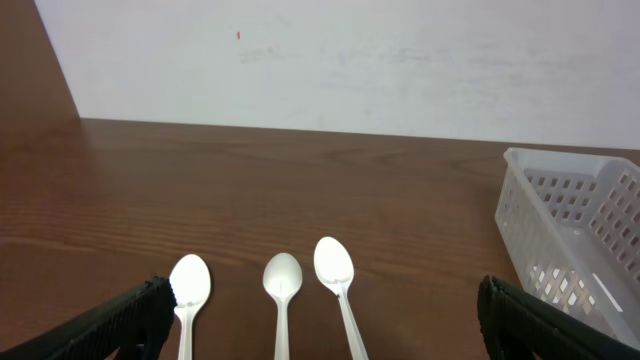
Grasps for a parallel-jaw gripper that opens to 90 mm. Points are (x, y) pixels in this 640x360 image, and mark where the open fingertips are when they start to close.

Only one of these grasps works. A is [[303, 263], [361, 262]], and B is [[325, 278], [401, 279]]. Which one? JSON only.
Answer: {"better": "A", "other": "finger_hits_object"}

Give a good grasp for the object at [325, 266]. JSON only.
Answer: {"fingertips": [[307, 265], [358, 268]]}

